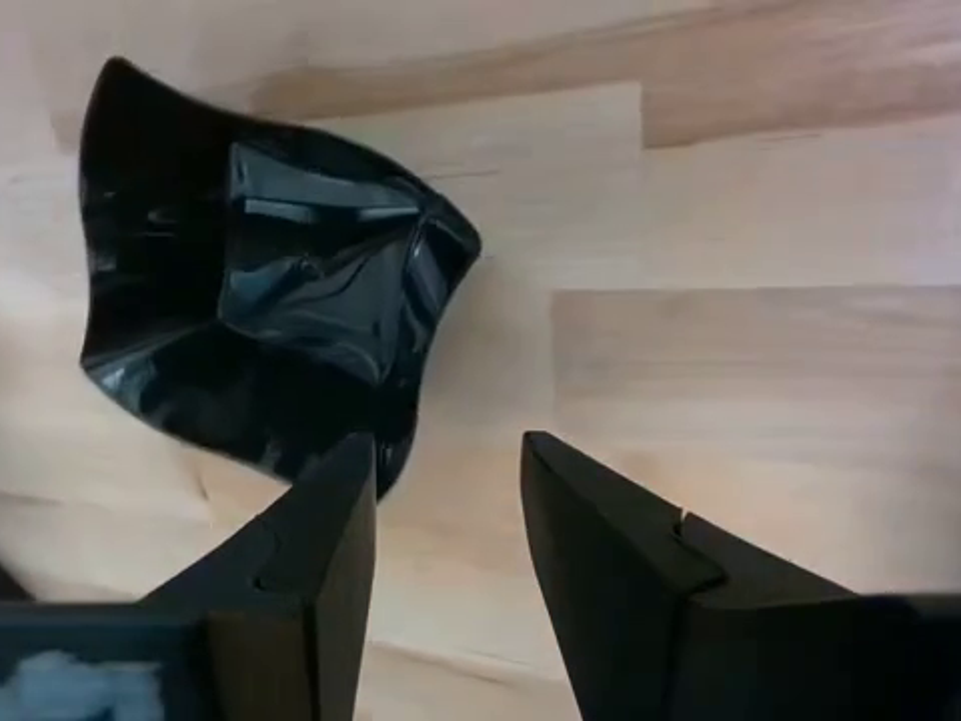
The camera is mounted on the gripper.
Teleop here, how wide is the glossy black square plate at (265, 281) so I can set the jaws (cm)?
Something like 8.0 cm.
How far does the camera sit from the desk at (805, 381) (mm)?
I'd estimate 142 mm.
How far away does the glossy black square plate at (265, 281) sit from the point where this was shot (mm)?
Its depth is about 157 mm.
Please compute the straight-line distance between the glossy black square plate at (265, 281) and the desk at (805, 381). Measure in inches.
That's roughly 4.9 in.
